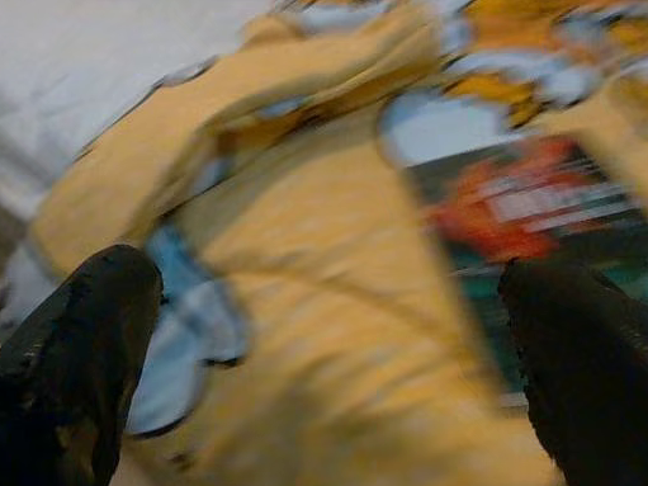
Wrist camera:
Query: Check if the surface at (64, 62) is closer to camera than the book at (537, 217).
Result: no
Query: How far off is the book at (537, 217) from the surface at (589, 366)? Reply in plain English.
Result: I'd say 27.5 centimetres.
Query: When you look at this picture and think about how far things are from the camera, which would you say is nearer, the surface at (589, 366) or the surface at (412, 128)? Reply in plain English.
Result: Looks like the surface at (589, 366).
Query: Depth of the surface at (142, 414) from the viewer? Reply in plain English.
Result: About 34.8 centimetres.
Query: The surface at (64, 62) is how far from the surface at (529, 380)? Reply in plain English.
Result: Roughly 65.5 centimetres.
